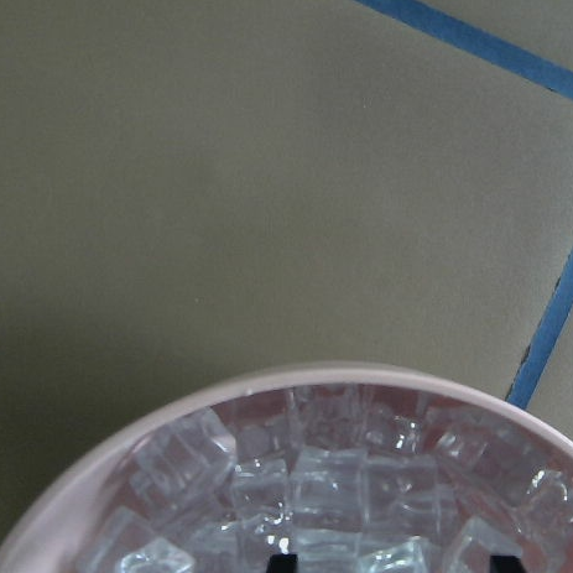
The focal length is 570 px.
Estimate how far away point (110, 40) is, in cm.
22.5
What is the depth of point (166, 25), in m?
0.226
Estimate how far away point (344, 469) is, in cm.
19.0
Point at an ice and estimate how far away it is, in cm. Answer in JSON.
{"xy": [324, 477], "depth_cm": 19.0}
